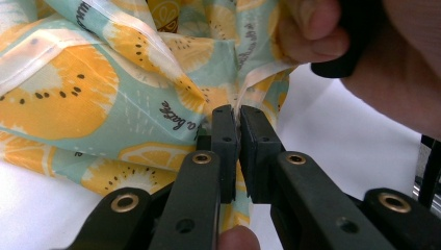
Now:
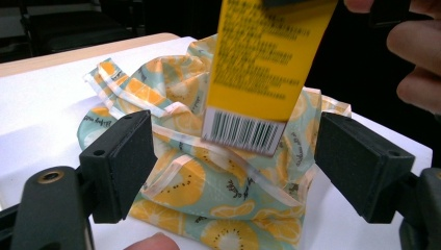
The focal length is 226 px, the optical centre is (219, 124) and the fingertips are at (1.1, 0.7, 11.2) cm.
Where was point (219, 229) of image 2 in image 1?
[120, 168]
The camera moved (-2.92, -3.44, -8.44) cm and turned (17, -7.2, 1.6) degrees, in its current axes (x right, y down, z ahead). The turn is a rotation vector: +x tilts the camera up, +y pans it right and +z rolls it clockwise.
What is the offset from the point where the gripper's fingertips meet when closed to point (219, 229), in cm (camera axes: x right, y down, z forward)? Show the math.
Match in image 1: (120, 168)
Lens distortion: small
With the camera's turn undone = (120, 168) rotated by (-17, 7.2, -1.6) degrees = (146, 243)
Disparity in x = 146 - 219 = -73 px
Pixels from centre = 146 - 219 = -73 px
Depth = (focal length * move right - pixels from centre * move ahead) / disparity = (226 * (-2.92) - (-73) * (-8.44)) / (-73) = (-659.92 - 616.12) / (-73) = -1276.04 / (-73) = 17.5 cm
Right of the camera = (x - centre x) * depth / focal length = (219 - 219) * 17.5 / 226 = 0.0 cm
Down from the camera = (y - centre y) * depth / focal length = (229 - 124) * 17.5 / 226 = 8.1 cm
Offset = (right, down, depth) - fingertips = (0.0, 8.1, 17.5) - (1.1, 0.7, 11.2) = (-1.1, 7.4, 6.3) cm
Would the fingertips close on that exact spot? no
